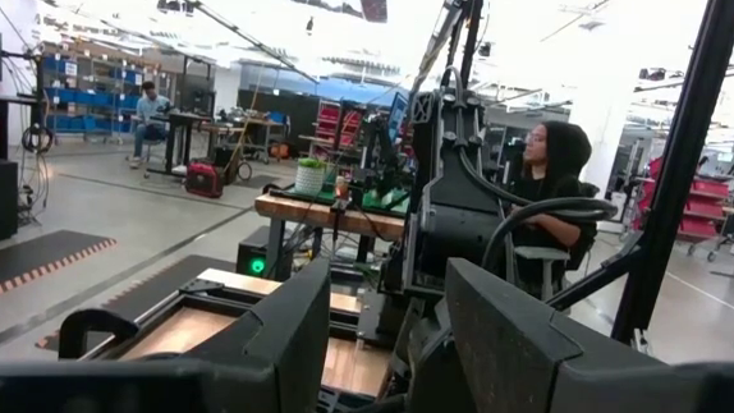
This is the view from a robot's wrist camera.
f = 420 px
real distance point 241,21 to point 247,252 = 4.37 m
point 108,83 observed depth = 5.42 m
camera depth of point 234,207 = 5.12 m
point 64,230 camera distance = 3.41 m
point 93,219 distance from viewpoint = 3.83 m
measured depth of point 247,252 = 2.40 m
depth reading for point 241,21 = 5.60 m
